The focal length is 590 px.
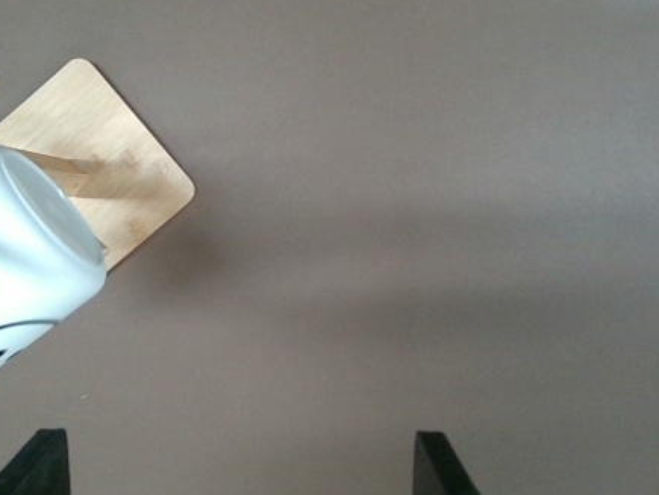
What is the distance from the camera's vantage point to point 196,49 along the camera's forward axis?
51.3cm

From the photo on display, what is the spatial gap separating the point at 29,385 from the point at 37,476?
449 millimetres

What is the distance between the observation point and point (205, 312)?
52.9 centimetres

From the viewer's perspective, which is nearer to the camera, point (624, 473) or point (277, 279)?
point (277, 279)

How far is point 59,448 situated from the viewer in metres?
0.140

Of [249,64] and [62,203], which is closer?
[62,203]

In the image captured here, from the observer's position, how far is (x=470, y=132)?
543mm

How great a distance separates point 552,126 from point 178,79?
34.1cm

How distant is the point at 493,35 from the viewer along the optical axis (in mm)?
539

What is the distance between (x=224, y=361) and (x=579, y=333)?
329mm

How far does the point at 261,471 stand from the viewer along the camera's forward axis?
54.3 centimetres

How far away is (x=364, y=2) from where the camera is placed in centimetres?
52.6

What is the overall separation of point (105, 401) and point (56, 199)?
12.66 inches

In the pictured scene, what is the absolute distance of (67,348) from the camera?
518mm

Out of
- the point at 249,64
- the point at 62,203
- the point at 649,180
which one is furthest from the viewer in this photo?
the point at 649,180

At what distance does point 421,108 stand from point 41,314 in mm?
393

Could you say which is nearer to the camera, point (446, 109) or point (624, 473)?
point (446, 109)

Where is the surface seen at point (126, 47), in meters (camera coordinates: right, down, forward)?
(-0.181, -0.178, 0.506)

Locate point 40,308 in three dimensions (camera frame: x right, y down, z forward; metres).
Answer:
(-0.121, 0.025, 0.236)

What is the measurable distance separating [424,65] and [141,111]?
0.845 feet

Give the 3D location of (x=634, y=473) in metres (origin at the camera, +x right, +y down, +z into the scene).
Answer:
(0.286, 0.213, 0.579)

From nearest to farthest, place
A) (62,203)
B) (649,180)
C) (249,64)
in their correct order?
(62,203) < (249,64) < (649,180)

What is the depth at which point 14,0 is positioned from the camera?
0.494 metres
